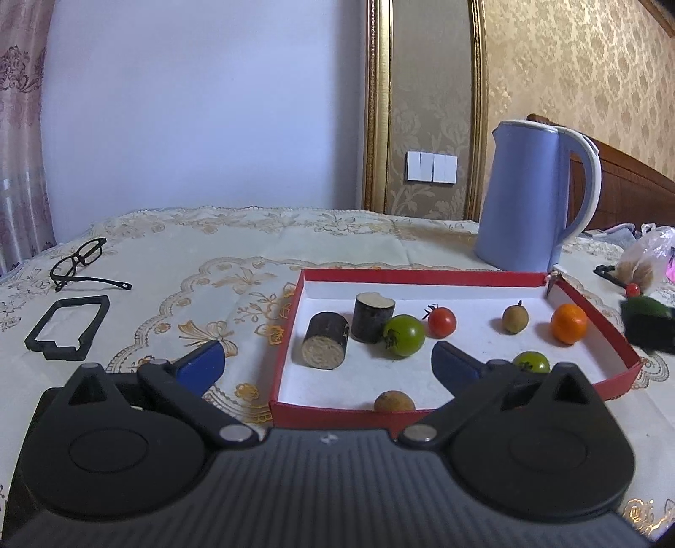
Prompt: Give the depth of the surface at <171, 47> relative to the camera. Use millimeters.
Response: 753 millimeters

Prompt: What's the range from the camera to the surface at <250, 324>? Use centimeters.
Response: 29.3 centimeters

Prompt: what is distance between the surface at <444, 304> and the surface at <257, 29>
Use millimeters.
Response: 981 millimeters

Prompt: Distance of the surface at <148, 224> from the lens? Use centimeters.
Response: 60.5 centimeters

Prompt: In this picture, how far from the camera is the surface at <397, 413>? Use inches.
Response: 6.3 inches

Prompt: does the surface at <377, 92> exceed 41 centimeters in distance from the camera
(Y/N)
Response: Y

